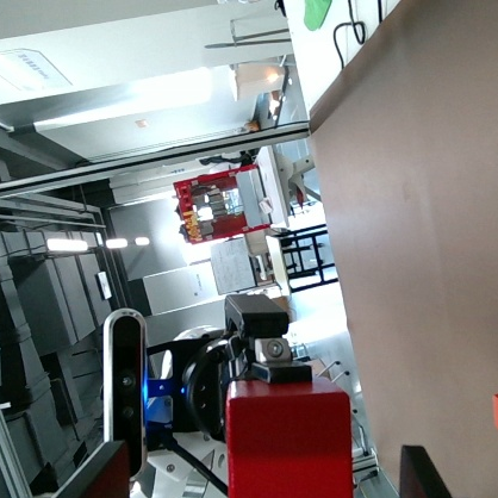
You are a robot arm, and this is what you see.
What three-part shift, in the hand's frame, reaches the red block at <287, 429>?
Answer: right: 0.006 metres, up: 0.001 metres and forward: 0.020 metres
